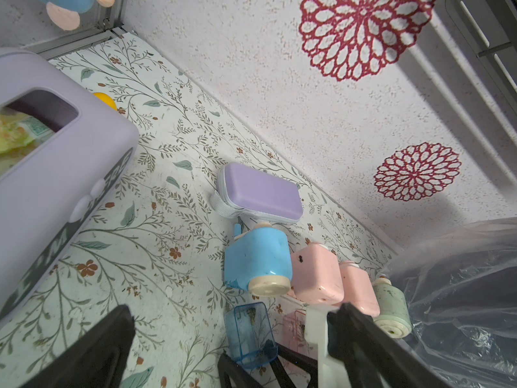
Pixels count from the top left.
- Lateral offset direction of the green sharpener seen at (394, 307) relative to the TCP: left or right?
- right
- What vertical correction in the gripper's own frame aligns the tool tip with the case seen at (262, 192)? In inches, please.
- 2.6 in down
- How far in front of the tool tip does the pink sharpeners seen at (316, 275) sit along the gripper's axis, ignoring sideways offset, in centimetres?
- about 14.3 cm
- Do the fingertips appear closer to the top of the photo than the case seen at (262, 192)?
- no
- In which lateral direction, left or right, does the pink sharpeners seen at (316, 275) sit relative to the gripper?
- right
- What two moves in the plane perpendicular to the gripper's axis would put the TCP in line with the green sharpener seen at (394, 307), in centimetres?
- 24.1 cm to the right, 21.5 cm down
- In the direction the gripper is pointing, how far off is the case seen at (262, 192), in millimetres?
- about 238 mm
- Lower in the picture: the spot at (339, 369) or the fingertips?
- the spot at (339, 369)
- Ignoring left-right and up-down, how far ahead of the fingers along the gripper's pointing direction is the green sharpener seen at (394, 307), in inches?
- about 6.4 in
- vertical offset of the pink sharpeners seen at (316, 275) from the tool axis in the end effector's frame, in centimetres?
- 13.0 cm down
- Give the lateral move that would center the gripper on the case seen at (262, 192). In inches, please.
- 1.3 in to the right
